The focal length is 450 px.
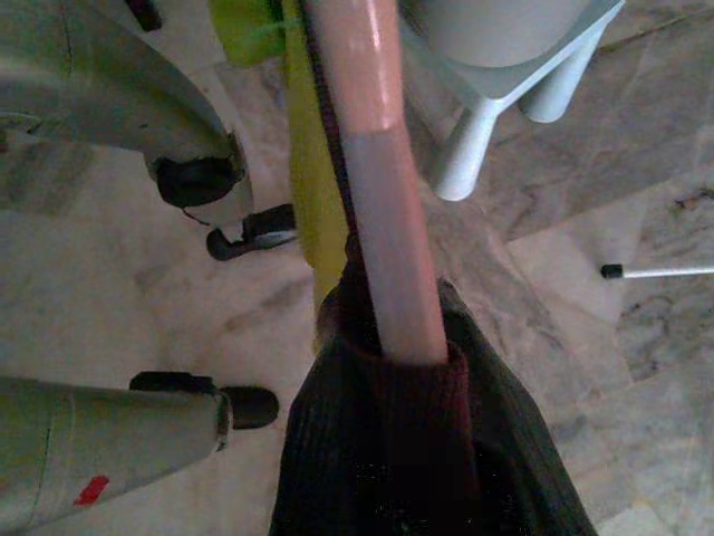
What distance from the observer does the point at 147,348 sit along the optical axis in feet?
2.539

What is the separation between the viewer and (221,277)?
801mm

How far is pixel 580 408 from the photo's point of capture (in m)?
0.741

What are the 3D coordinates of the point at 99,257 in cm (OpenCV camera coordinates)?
(-46.8, -0.6, 82.1)

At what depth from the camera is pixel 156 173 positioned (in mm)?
436

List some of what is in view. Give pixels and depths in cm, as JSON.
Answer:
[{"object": "pink bar", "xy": [374, 168], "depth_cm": 5.7}]

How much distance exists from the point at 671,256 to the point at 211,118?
798mm

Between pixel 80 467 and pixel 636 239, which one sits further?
pixel 636 239

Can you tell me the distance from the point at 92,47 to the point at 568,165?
78.6 centimetres

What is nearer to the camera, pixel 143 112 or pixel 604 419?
pixel 143 112

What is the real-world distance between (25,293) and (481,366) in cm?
96.7

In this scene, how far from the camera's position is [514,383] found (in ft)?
0.223

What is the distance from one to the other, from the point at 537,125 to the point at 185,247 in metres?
0.695

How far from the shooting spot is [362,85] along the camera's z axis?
0.180 feet

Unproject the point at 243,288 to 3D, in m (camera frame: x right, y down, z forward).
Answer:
(-0.198, 0.049, 0.798)

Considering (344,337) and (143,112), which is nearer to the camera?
(344,337)

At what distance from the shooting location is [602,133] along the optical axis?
0.850m

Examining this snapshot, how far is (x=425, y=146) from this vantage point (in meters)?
0.852
